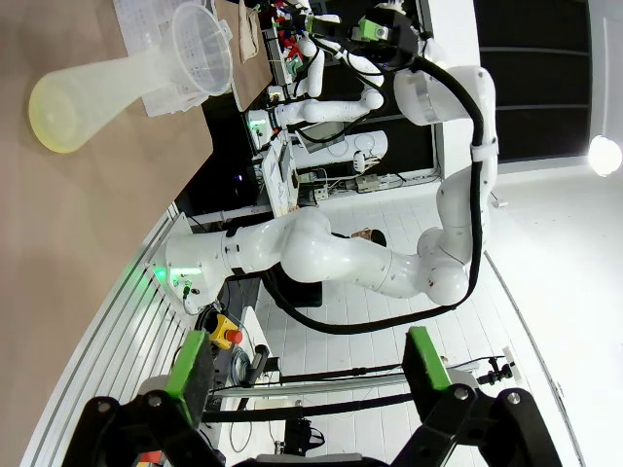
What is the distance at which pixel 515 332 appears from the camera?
8.576 feet

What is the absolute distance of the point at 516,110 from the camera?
414.1 cm

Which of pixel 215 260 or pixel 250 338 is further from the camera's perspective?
pixel 250 338

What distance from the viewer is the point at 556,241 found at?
3269mm

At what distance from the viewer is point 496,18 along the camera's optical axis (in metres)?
3.44

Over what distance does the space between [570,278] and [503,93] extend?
2.68 meters

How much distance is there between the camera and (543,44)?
3525 mm

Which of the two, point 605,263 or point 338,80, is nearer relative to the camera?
point 605,263

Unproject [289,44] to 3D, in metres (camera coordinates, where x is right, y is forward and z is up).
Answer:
(-0.238, 3.672, 2.278)

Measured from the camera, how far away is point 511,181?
4.36 metres

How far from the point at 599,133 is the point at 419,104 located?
5589 mm

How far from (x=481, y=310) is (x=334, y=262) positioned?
2716mm

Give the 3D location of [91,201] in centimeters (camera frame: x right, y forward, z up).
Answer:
(-28.5, 39.8, 4.9)

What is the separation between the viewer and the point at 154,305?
2.396 feet

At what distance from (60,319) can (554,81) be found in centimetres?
564.4

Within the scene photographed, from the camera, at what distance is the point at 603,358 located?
208.5 centimetres

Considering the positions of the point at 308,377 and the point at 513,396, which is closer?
the point at 513,396

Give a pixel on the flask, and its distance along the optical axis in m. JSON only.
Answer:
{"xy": [96, 91], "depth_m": 0.304}
